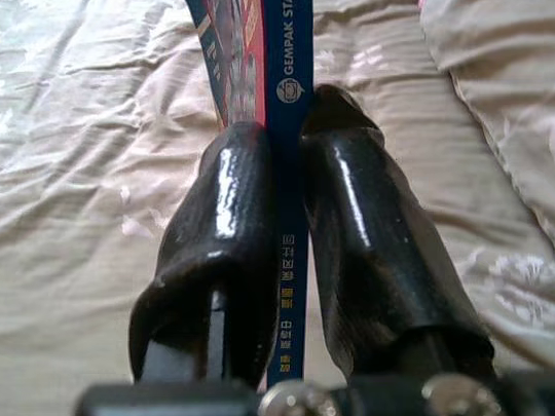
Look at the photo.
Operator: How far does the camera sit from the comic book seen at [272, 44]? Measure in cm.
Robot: 7.1 cm.
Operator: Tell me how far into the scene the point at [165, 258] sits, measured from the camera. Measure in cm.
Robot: 7.4 cm.
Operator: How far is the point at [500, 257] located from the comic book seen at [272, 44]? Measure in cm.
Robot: 31.4 cm.
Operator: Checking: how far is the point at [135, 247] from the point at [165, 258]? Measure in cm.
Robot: 33.0 cm.
